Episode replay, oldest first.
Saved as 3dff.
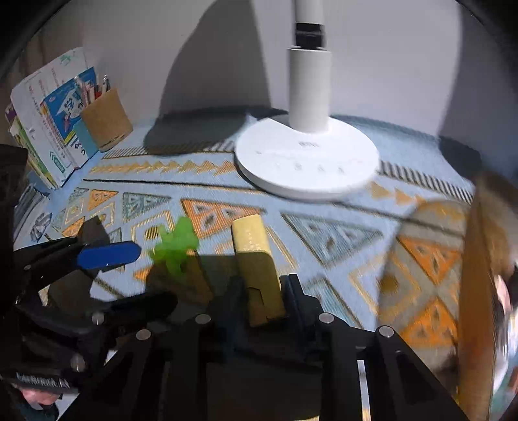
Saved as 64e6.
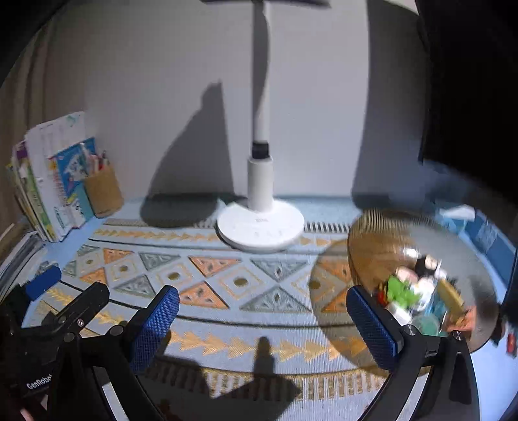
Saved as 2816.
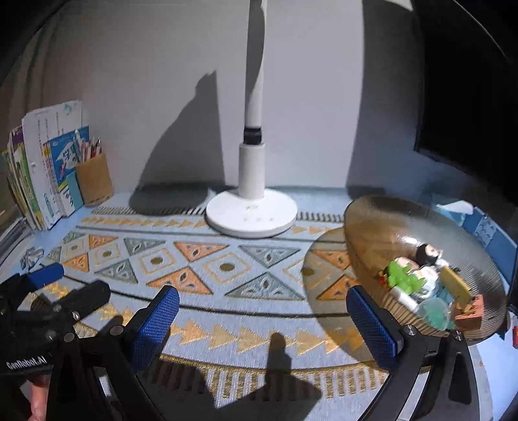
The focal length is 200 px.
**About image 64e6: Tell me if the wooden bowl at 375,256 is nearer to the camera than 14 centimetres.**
No

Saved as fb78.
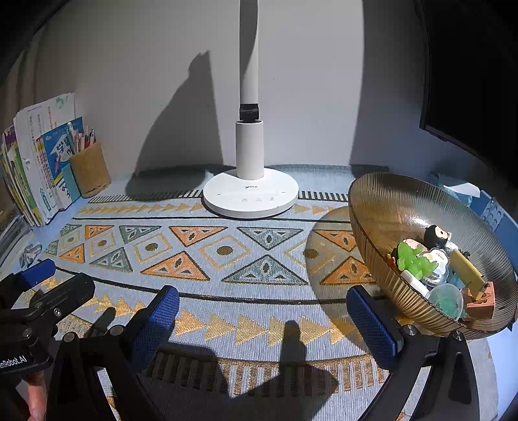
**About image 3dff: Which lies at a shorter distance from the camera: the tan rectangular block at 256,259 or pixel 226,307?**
pixel 226,307

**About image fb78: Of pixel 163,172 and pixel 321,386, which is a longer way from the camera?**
pixel 163,172

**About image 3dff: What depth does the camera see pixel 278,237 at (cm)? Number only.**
15.0

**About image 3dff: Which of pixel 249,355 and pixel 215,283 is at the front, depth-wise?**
pixel 249,355

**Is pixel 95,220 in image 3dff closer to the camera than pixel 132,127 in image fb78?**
Yes

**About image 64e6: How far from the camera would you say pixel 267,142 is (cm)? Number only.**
31.7

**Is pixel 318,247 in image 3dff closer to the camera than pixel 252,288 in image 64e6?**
Yes

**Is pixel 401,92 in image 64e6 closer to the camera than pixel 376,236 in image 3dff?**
No

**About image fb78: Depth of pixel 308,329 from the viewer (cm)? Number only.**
15.3

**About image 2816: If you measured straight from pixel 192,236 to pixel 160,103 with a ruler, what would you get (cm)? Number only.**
30.9

